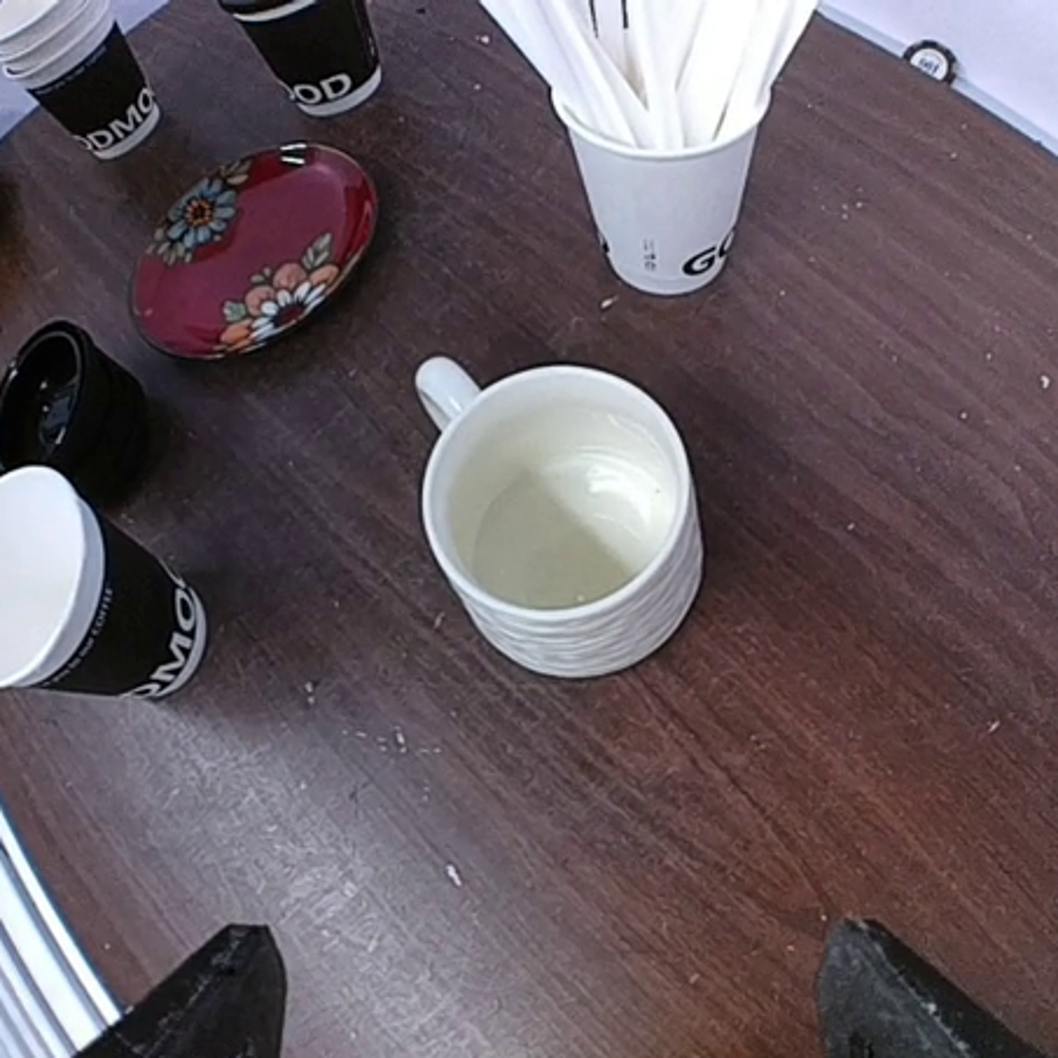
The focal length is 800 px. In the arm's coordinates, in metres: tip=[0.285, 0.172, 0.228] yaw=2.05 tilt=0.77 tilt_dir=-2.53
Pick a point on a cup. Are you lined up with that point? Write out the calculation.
Cup: pixel (559, 500)
Spot straight below the gripper: (623, 880)
Offset right in the image ≈ -0.019 m
Offset up in the image ≈ 0.150 m
Image right, in the arm's axes = (cos(yaw), sin(yaw)) = (cos(2.05), sin(2.05)) = (-0.461, 0.887)
Image up, in the arm's axes = (-sin(yaw), cos(yaw)) = (-0.887, -0.461)
Move = offset right × image right + offset up × image up = -0.019 × (-0.461, 0.887) + 0.150 × (-0.887, -0.461) = (-0.124, -0.086) m
Goal = tip + move = (0.285, 0.172) + (-0.124, -0.086) = (0.161, 0.086) m
Distance to move = √((-0.124)² + (-0.086)²) = 0.151 m
Lined up (within 0.02 m)? 0.151 ≥ 0.02, so no
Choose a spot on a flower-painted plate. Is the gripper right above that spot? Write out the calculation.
Flower-painted plate: pixel (262, 239)
Spot straight below the gripper: (623, 880)
Offset right in the image ≈ -0.190 m
Offset up in the image ≈ 0.339 m
Image right, in the arm's axes = (cos(yaw), sin(yaw)) = (cos(2.05), sin(2.05)) = (-0.461, 0.887)
Image up, in the arm's axes = (-sin(yaw), cos(yaw)) = (-0.887, -0.461)
Move = offset right × image right + offset up × image up = -0.190 × (-0.461, 0.887) + 0.339 × (-0.887, -0.461) = (-0.213, -0.325) m
Goal = tip + move = (0.285, 0.172) + (-0.213, -0.325) = (0.072, -0.153) m
Distance to move = √((-0.213)² + (-0.325)²) = 0.389 m
Lined up (within 0.02 m)? 0.389 ≥ 0.02, so no
